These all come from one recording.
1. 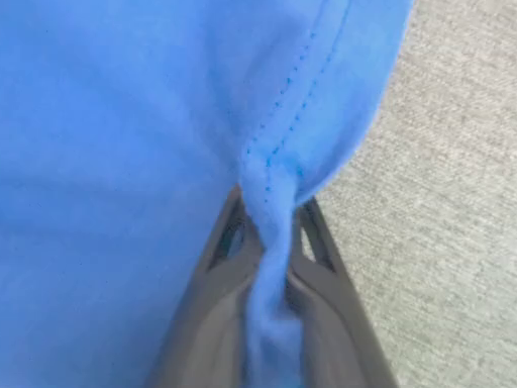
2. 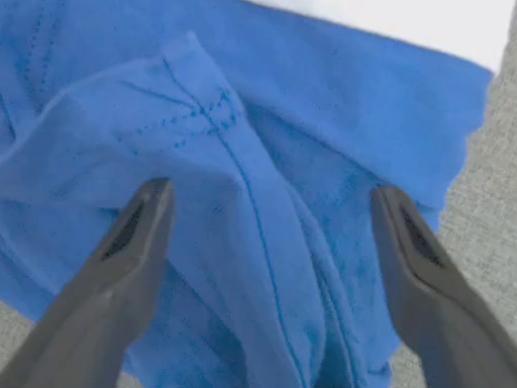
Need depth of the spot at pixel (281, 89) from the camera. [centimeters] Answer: approx. 14.6 centimetres
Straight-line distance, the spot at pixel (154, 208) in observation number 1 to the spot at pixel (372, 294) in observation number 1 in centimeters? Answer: approx. 5.7 centimetres
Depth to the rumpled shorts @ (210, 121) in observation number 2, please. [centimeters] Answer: approx. 10.2 centimetres
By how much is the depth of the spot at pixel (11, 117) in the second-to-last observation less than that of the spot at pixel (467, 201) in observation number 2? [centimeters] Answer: 5.5 centimetres
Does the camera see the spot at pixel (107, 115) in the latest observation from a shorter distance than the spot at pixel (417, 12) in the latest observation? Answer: yes
